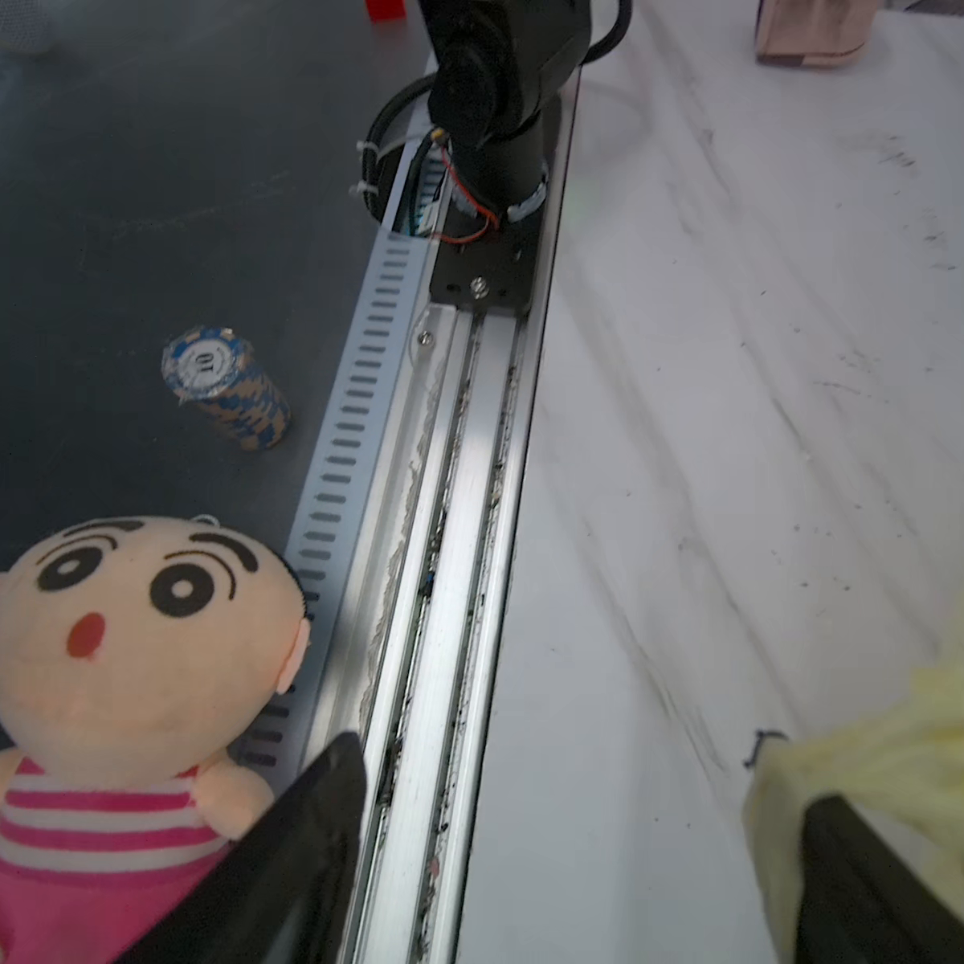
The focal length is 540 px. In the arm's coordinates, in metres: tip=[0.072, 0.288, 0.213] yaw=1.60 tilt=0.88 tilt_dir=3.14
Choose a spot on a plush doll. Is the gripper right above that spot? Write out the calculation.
Plush doll: pixel (137, 635)
Spot straight below the gripper: (545, 733)
Error right in the image: about -0.158 m
Error up in the image: about 0.033 m
Image right, in the arm's axes = (cos(yaw), sin(yaw)) = (cos(1.60), sin(1.60)) = (-0.029, 1.000)
Image up, in the arm's axes = (-sin(yaw), cos(yaw)) = (-1.000, -0.029)
Move = error right * image right + error up * image up = -0.158 * (-0.029, 1.000) + 0.033 * (-1.000, -0.029) = (-0.028, -0.159) m
Target = tip + move = (0.072, 0.288) + (-0.028, -0.159) = (0.044, 0.129) m
Length of the move = sqrt((-0.028)^2 + (-0.159)^2) = 0.161 m
Lined up (within 0.02 m)? 0.161 >= 0.02, so no
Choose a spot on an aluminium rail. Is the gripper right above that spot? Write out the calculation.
Aluminium rail: pixel (439, 583)
Spot straight below the gripper: (545, 733)
Error right in the image: about -0.062 m
Error up in the image: about 0.072 m
Image right, in the arm's axes = (cos(yaw), sin(yaw)) = (cos(1.60), sin(1.60)) = (-0.029, 1.000)
Image up, in the arm's axes = (-sin(yaw), cos(yaw)) = (-1.000, -0.029)
Move = error right * image right + error up * image up = -0.062 * (-0.029, 1.000) + 0.072 * (-1.000, -0.029) = (-0.070, -0.064) m
Target = tip + move = (0.072, 0.288) + (-0.070, -0.064) = (0.002, 0.224) m
Length of the move = sqrt((-0.070)^2 + (-0.064)^2) = 0.095 m
Lined up (within 0.02 m)? 0.095 >= 0.02, so no
